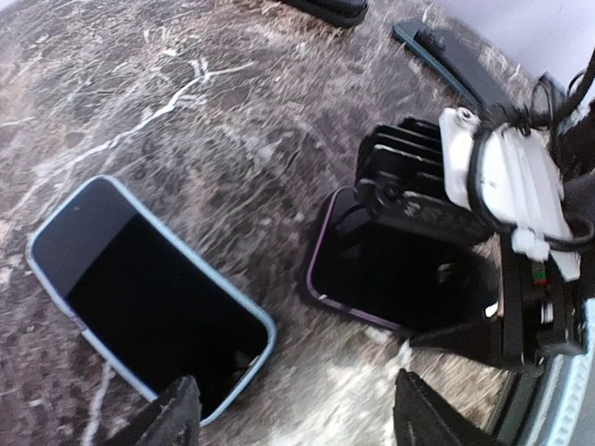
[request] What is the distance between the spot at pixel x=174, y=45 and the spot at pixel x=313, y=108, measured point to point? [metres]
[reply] Estimated: 0.142 metres.
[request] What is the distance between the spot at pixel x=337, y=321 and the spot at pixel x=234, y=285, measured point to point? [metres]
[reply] Estimated: 0.063 metres.
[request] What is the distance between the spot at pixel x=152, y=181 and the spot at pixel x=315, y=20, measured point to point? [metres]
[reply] Estimated: 0.244 metres.
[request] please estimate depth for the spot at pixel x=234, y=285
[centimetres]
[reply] Roughly 17.9 centimetres.
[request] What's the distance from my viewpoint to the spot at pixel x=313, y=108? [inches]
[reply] Around 9.5 inches.
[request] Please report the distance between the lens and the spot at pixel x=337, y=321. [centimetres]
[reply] Close to 18.2 centimetres.
